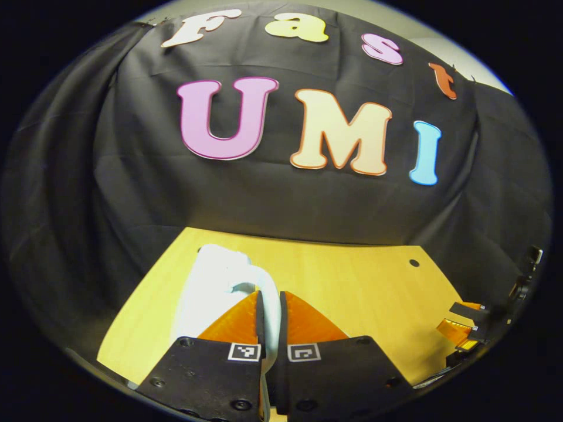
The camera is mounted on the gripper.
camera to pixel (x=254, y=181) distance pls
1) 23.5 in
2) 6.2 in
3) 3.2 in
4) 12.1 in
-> 1
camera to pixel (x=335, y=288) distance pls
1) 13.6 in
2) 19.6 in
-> 2
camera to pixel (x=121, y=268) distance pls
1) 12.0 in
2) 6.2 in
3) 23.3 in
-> 3
